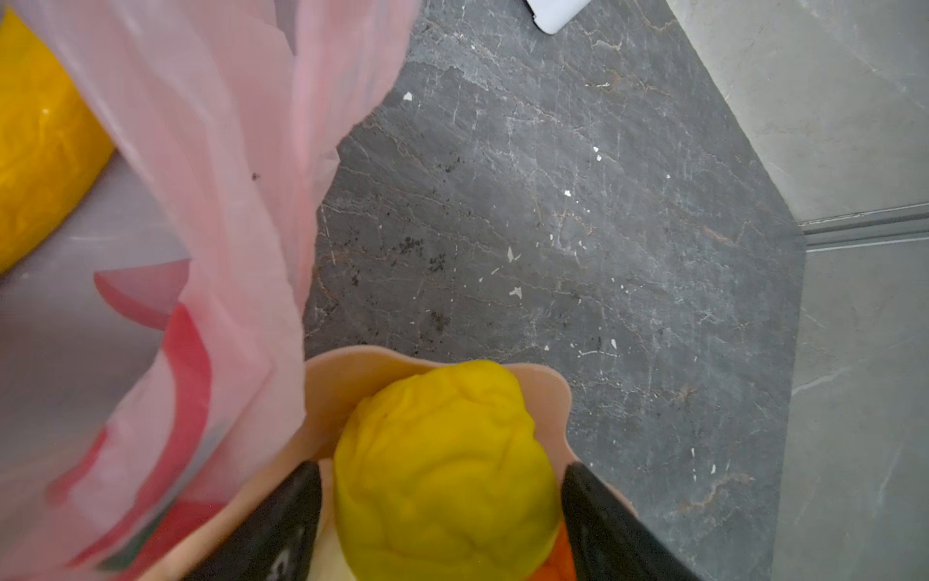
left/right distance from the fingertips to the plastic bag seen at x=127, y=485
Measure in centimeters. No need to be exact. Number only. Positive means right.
-6
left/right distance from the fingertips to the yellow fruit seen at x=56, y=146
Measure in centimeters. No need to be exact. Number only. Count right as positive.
-12
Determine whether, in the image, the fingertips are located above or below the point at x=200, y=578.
above
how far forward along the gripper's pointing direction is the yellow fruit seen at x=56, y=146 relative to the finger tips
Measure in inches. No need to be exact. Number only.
2
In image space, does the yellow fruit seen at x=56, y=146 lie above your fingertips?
yes
